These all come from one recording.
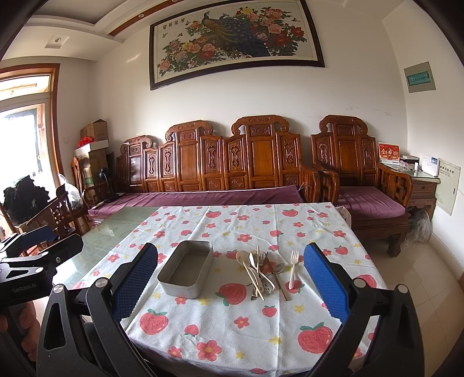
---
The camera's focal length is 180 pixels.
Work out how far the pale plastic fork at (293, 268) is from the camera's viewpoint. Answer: approximately 19 inches
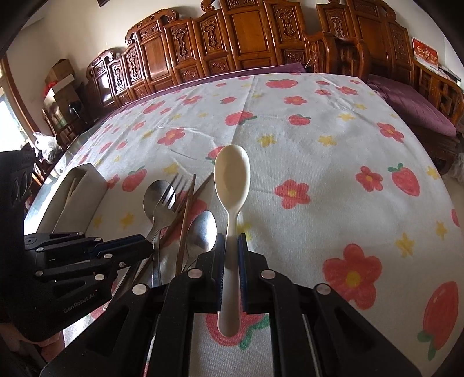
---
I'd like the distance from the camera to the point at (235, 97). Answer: approximately 14 inches
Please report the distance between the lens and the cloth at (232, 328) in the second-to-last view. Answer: approximately 13 inches
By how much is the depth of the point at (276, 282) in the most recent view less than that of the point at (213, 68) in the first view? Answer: 52 inches
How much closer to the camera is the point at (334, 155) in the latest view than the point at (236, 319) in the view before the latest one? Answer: 6 inches
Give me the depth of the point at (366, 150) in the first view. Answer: approximately 50 inches
